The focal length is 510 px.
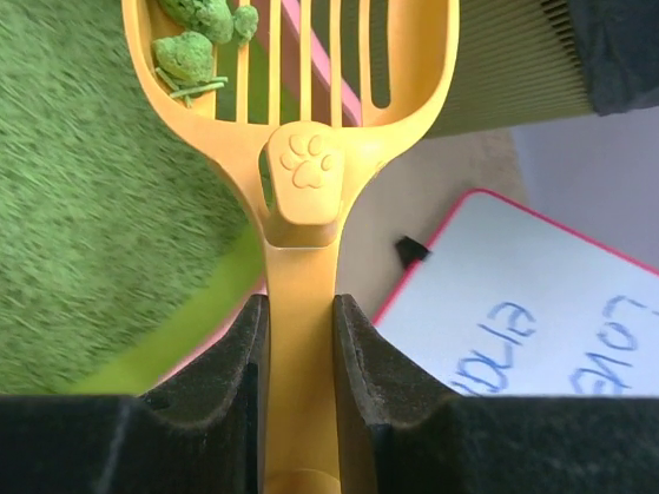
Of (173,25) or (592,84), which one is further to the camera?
(592,84)

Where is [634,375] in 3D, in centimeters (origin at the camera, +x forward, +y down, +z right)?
(43.5, 10.8, 25.6)

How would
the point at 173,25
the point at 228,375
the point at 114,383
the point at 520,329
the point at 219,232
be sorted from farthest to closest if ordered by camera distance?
the point at 520,329 > the point at 219,232 > the point at 114,383 > the point at 173,25 > the point at 228,375

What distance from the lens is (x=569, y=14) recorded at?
0.937ft

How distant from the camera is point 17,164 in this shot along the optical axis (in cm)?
29.1

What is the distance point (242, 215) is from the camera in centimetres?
36.4

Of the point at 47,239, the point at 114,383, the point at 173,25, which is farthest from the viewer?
the point at 114,383

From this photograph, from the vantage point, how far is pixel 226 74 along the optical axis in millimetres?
169

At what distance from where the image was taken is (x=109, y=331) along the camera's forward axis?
30.6 cm

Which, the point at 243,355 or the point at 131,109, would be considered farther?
the point at 131,109

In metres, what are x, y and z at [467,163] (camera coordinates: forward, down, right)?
(0.591, -0.095, 0.156)

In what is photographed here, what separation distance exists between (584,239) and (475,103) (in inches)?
8.18

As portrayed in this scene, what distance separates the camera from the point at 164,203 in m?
0.334

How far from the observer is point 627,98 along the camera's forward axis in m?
0.329

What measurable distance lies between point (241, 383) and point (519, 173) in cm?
64.5

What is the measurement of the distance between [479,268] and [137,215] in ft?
1.043

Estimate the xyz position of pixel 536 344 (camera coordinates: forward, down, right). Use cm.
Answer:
(44.8, 8.5, 17.9)

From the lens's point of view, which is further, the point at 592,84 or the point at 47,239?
the point at 592,84

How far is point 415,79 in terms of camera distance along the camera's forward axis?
0.171 m

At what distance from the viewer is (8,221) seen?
0.275 meters

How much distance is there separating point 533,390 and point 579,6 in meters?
0.288

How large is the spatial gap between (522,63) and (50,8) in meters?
0.305

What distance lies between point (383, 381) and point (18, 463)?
0.201 feet
